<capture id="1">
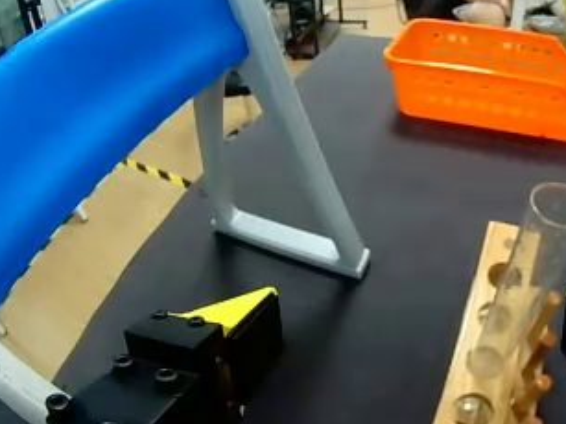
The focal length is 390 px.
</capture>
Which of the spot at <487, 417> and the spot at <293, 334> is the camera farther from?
spot at <293, 334>
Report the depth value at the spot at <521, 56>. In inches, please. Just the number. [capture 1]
17.8
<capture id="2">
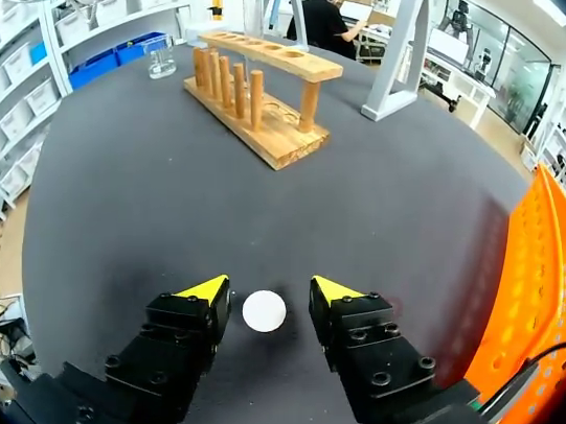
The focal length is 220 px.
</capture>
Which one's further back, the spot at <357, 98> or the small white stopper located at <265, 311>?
spot at <357, 98>
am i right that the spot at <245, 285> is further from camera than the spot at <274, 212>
No
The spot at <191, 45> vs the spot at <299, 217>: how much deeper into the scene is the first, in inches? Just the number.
12.6
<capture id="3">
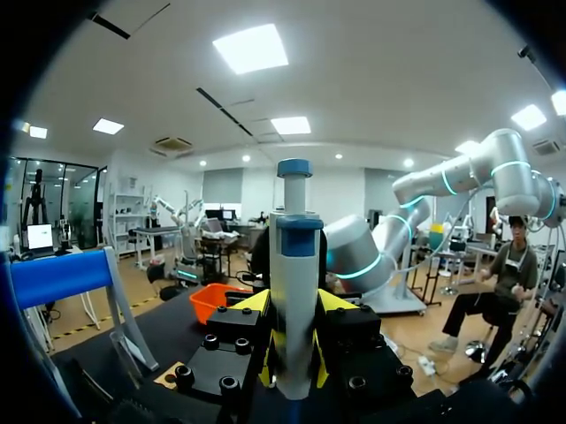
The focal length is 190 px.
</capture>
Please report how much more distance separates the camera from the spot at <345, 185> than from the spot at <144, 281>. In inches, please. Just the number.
116.7
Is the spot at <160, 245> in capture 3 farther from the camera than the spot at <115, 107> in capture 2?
Yes
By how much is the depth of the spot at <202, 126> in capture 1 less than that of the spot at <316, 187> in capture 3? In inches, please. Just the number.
194.2
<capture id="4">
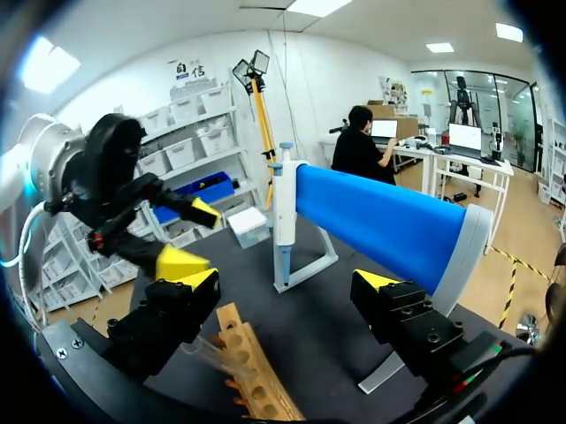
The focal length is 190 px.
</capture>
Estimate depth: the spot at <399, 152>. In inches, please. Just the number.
55.5
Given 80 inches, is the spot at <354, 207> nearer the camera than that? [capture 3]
No
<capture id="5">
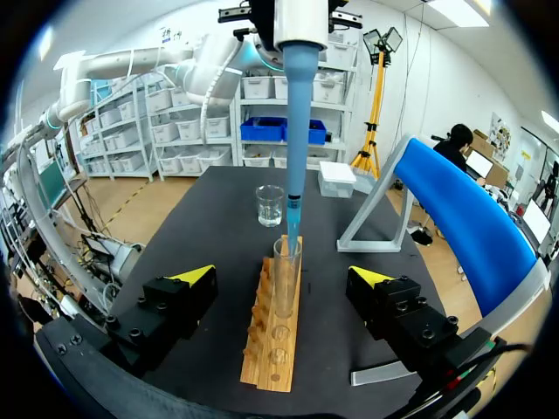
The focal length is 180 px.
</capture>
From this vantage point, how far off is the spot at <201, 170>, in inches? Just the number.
79.7
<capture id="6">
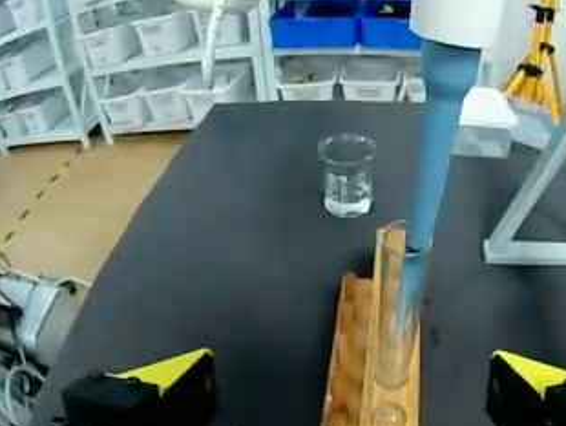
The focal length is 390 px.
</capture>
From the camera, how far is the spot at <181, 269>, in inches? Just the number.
17.2
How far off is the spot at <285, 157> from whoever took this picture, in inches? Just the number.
23.1
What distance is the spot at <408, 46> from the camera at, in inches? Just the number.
63.0
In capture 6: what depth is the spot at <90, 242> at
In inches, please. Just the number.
67.7
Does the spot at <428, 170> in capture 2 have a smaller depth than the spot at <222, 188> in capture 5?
Yes
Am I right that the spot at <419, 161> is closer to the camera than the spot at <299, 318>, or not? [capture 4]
No
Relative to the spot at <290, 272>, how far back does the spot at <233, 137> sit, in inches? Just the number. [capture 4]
63.5
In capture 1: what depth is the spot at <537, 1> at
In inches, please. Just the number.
80.5
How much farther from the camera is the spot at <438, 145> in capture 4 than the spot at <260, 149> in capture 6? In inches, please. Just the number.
21.7
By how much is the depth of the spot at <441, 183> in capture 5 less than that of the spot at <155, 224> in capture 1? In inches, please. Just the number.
58.2
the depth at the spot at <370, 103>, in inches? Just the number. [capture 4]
115.9
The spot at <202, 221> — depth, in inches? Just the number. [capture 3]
131.6
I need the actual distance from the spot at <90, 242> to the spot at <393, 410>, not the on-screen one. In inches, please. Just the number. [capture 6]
71.9
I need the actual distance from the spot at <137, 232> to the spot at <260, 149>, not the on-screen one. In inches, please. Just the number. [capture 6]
9.3
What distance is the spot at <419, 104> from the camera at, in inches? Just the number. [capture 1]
18.1
